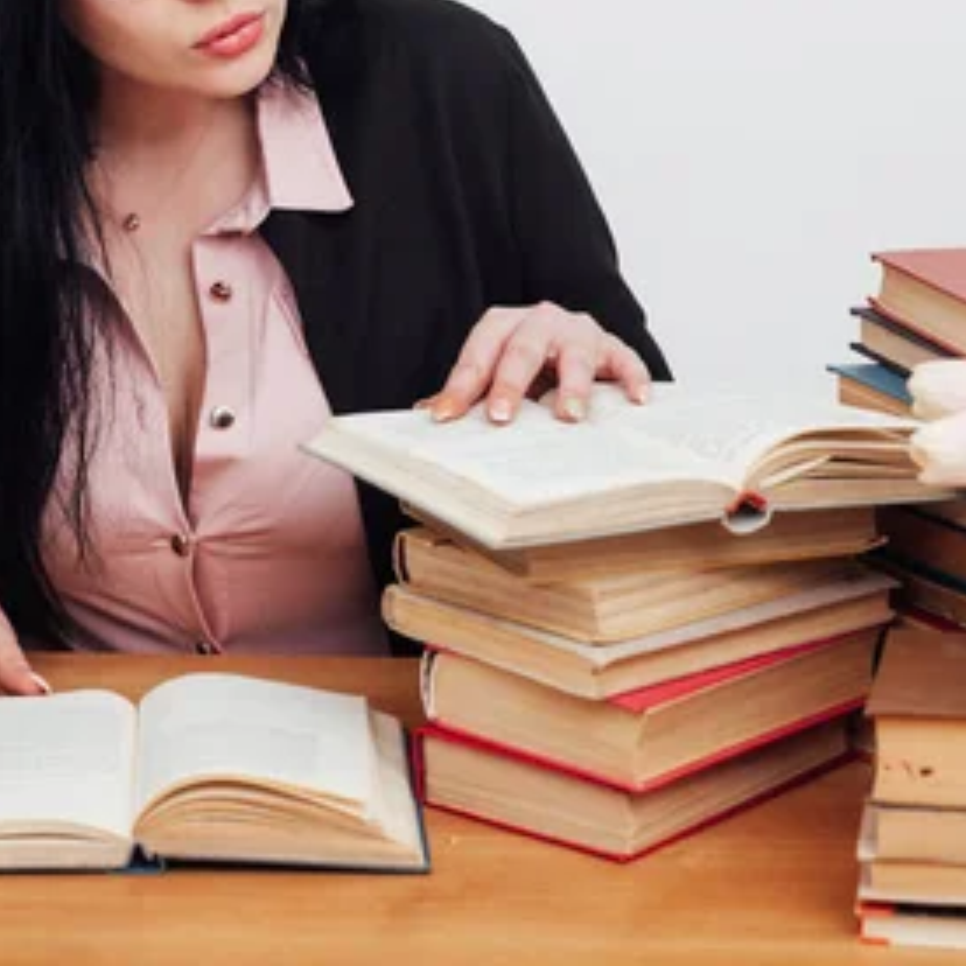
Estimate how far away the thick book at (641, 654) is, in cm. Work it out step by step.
Edges: (393, 632), (891, 619)
True size ≈ 29.3 cm
Apparent size = √((891 - 393)² + (632 - 619)²) = 498 px
Focal length ≈ 2660 px
Distance = focal length · true size / apparent size = 2660 · 29.3 / 498 = 156.5 cm
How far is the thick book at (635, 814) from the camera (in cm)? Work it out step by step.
Edges: (415, 761), (853, 753)
True size ≈ 25.8 cm
Apparent size = √((853 - 415)² + (761 - 753)²) = 438 px
Distance = focal length · true size / apparent size = 2660 · 25.8 / 438 = 156.7 cm
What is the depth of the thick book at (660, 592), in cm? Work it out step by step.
Edges: (397, 537), (870, 569)
True size ≈ 27.7 cm
Apparent size = √((870 - 397)² + (569 - 537)²) = 474 px
Distance = focal length · true size / apparent size = 2660 · 27.7 / 474 = 155.4 cm
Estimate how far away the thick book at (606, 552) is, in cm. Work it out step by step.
Edges: (397, 546), (877, 540)
True size ≈ 28.2 cm
Apparent size = √((877 - 397)² + (546 - 540)²) = 480 px
Distance = focal length · true size / apparent size = 2660 · 28.2 / 480 = 156.3 cm
